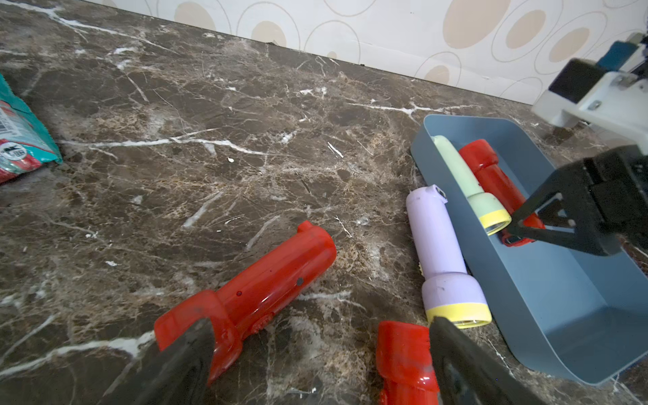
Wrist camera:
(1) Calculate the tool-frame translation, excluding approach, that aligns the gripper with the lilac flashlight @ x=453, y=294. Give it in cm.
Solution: right by 10.6 cm, then down by 5.7 cm
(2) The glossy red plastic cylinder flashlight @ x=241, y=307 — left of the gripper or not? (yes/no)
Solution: yes
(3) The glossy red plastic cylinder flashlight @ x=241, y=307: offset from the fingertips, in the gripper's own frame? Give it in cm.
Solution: left by 4.8 cm, then down by 2.7 cm, then forward by 3.3 cm
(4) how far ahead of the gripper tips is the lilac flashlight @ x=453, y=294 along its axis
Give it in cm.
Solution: 6.9 cm
